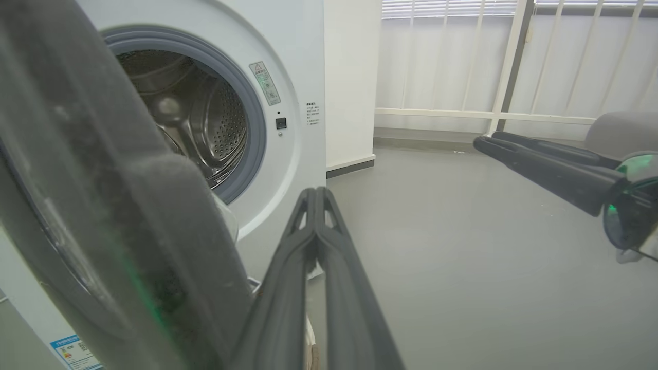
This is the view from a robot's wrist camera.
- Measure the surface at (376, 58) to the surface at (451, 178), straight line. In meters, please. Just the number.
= 0.74
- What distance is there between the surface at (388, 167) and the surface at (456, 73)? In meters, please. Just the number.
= 0.84
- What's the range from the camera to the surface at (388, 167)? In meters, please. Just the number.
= 1.47
